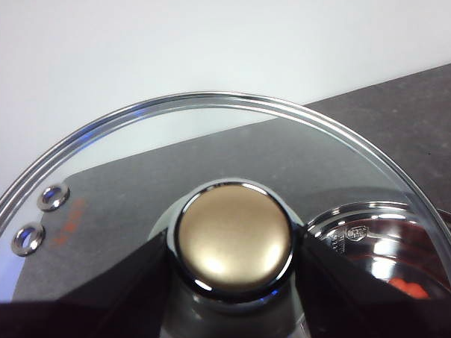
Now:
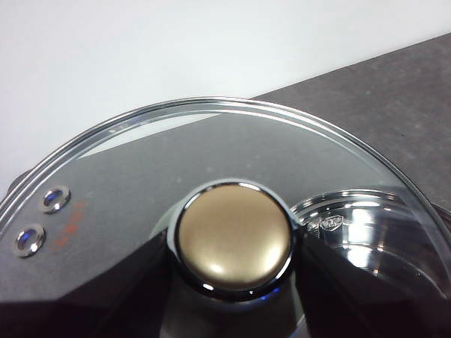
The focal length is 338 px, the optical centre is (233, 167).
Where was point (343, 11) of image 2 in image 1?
[372, 31]
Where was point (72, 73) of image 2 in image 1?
[113, 82]
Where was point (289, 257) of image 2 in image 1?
moved
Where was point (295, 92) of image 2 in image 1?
[321, 108]
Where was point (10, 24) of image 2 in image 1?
[60, 36]
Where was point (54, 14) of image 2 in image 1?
[101, 28]
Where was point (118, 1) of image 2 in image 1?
[159, 18]
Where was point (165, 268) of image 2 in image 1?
on the gripper
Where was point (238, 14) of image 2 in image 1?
[270, 32]
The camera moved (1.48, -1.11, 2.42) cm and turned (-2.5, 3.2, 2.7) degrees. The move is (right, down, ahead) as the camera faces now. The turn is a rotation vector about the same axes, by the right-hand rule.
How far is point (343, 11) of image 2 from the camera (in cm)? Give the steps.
Same point in image 1: (372, 31)
Lens distortion: small
Corrected for the turn = (372, 31) rotated by (2.5, -3.2, -2.7) degrees = (346, 11)
Shift in x = 346 - 343 = 3 px, too small to triangulate
Estimated depth ≈ 76.6 cm
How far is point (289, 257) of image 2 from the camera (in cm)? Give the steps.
Same point in image 1: it moved, so can't triangulate
Estimated depth ≈ 10.4 cm
